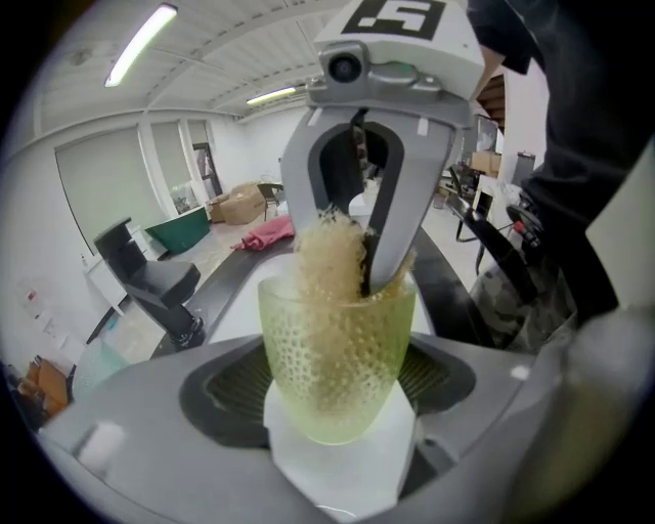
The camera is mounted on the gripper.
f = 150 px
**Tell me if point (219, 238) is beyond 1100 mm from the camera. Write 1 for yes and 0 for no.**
1

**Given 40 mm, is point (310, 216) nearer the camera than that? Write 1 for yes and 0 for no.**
0

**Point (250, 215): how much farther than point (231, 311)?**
2501 mm

